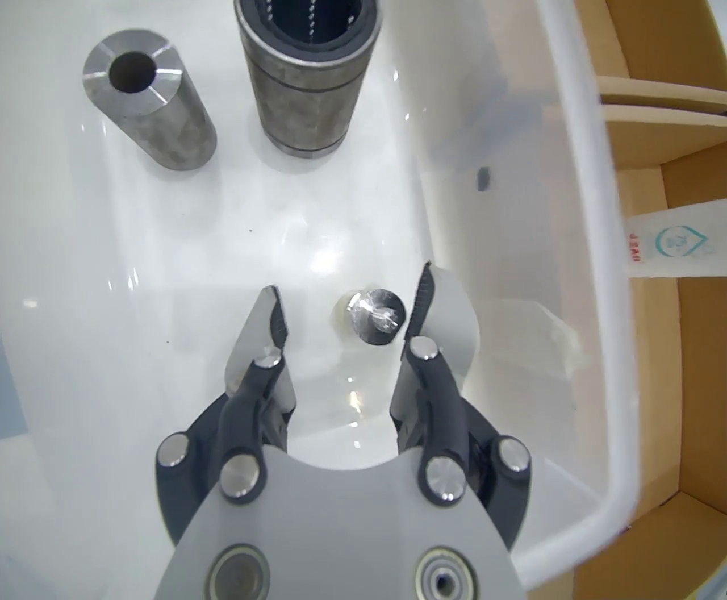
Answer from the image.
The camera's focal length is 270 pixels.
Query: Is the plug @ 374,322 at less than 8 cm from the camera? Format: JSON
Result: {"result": false}
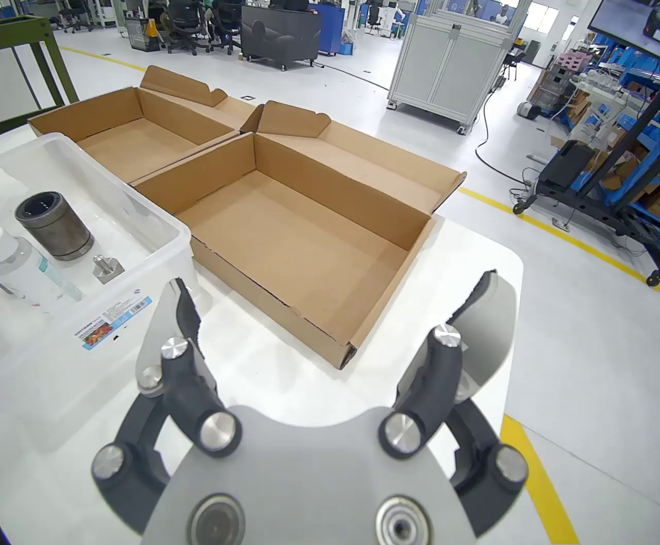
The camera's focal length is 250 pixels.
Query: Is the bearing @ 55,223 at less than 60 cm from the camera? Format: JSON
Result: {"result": true}
